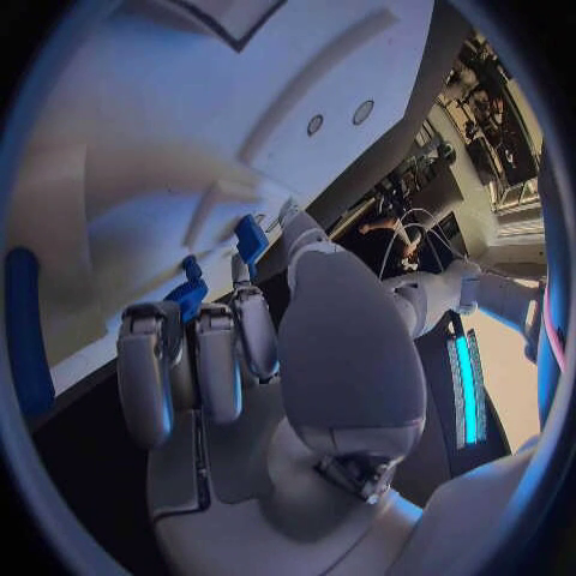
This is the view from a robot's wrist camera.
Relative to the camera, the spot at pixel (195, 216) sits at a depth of 0.089 m.
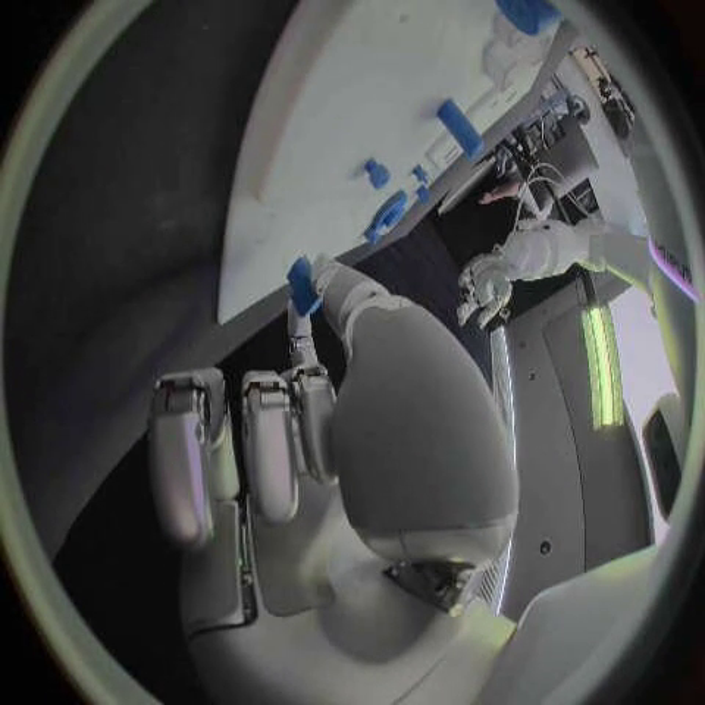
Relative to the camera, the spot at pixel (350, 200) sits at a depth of 0.163 m.
